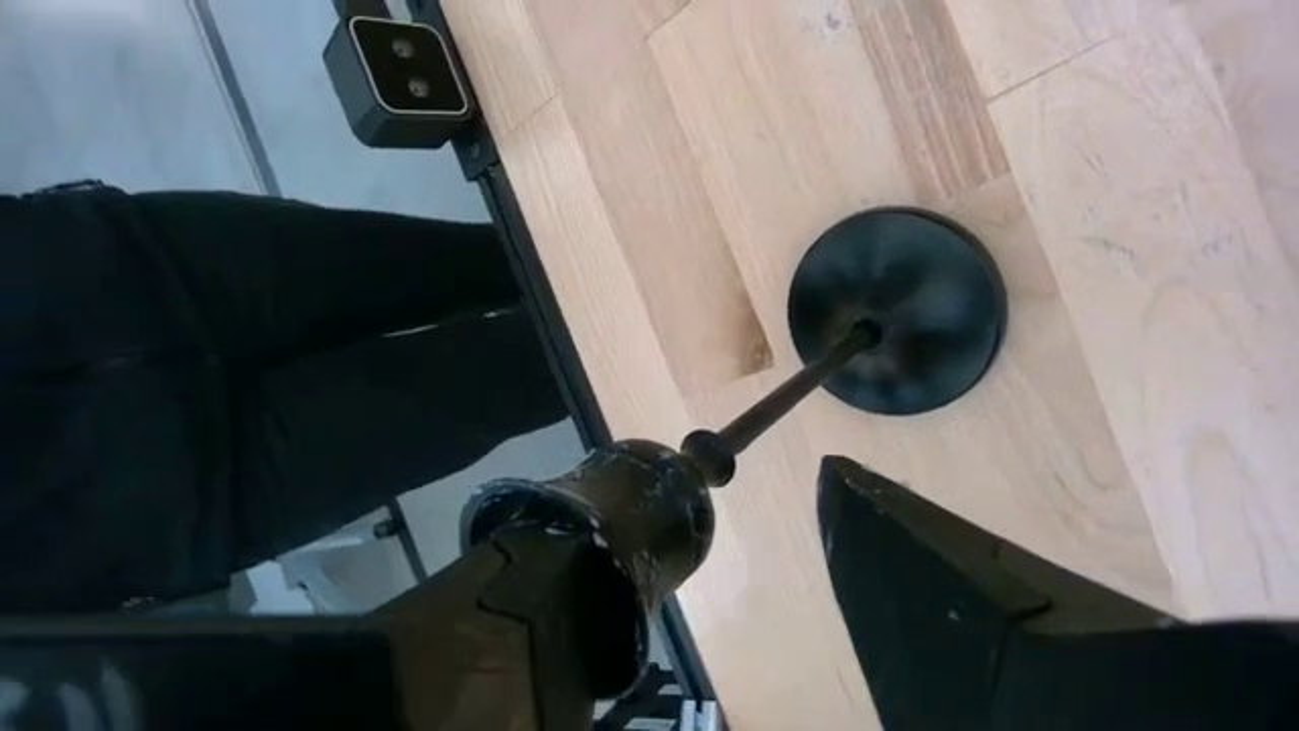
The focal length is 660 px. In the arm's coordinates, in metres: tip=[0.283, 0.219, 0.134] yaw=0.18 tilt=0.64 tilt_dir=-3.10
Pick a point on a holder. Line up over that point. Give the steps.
Holder: pixel (896, 311)
Where the gripper would land: (923, 344)
Gap right in the image ≈ -0.010 m
Gap up in the image ≈ 0.009 m
Image right, in the arm's axes = (cos(yaw), sin(yaw)) = (cos(0.18), sin(0.18)) = (0.984, 0.179)
Image up, in the arm's axes = (-sin(yaw), cos(yaw)) = (-0.179, 0.984)
Move = gap right · image right + gap up · image up = -0.010 · (0.984, 0.179) + 0.009 · (-0.179, 0.984) = (-0.011, 0.007) m
Goal = tip + move = (0.283, 0.219) + (-0.011, 0.007) = (0.272, 0.226) m
Distance to move = √((-0.011)² + 0.007²) = 0.013 m
Lined up already (within 0.02 m)? 0.013 < 0.02, so yes
